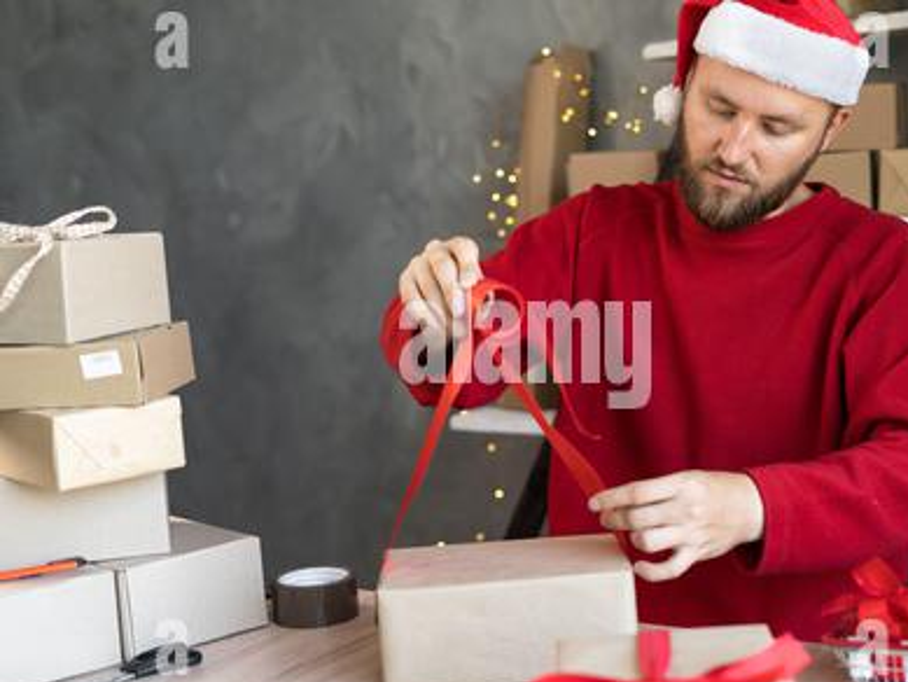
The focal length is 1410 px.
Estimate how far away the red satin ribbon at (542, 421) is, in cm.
125.9
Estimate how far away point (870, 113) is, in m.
2.426
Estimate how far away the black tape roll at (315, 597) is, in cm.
142.6
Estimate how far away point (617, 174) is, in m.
2.686
